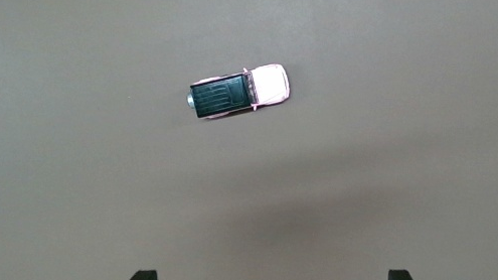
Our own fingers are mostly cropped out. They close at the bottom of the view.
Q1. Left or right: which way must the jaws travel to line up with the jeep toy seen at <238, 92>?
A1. Left

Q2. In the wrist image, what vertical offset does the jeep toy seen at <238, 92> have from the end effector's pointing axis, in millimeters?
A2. 81 millimeters up

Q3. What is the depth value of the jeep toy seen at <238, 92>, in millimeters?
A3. 512 millimeters

